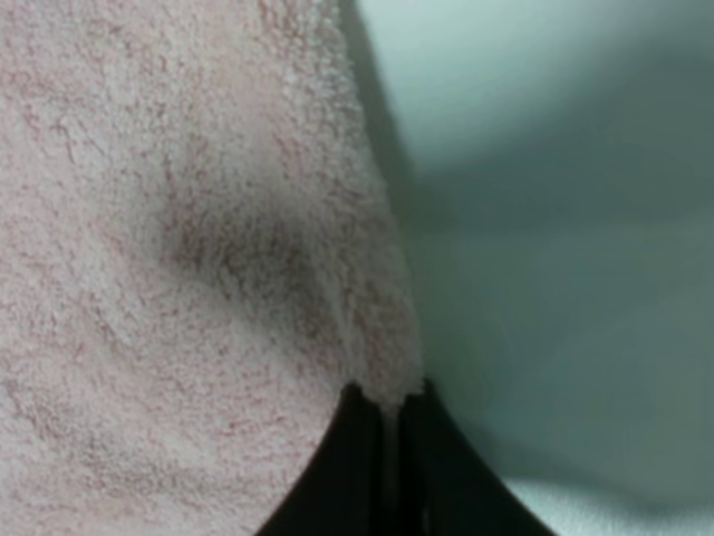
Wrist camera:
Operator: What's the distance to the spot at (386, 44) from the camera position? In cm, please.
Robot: ~10.3 cm
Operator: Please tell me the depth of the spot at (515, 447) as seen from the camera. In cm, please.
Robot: ~11.1 cm
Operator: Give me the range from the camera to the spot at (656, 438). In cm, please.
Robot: ~10.1 cm
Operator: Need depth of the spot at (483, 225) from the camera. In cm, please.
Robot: ~10.4 cm
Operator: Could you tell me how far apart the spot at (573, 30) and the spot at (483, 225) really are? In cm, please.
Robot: ~3.0 cm
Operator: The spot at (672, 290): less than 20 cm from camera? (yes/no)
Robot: yes
